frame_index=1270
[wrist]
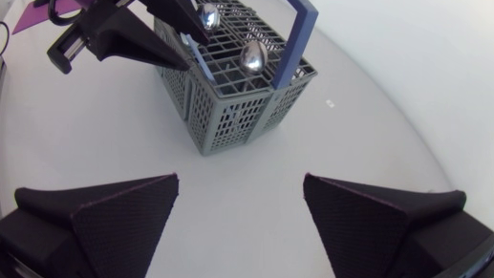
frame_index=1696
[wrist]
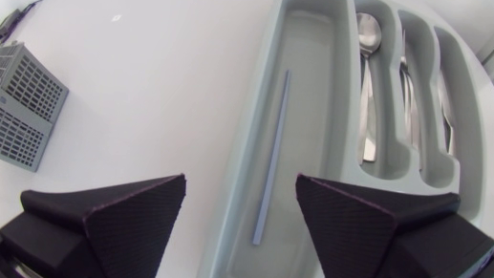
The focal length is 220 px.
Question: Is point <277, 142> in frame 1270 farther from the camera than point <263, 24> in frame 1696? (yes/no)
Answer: yes

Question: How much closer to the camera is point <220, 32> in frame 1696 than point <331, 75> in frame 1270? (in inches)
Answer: 9.2 inches

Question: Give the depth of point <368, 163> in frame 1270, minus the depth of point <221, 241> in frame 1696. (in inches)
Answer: 8.9 inches

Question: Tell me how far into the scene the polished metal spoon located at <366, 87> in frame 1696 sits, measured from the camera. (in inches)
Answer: ~8.3 inches

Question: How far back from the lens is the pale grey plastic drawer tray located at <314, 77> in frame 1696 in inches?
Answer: ~8.8 inches

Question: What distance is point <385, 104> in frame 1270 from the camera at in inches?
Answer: ~20.1 inches

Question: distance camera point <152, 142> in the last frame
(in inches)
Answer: ~8.2 inches

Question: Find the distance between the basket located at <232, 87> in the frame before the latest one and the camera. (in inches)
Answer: ~7.9 inches

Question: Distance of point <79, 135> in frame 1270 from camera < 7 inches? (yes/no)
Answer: no

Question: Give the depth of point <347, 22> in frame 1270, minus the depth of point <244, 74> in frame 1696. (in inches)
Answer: 12.8 inches

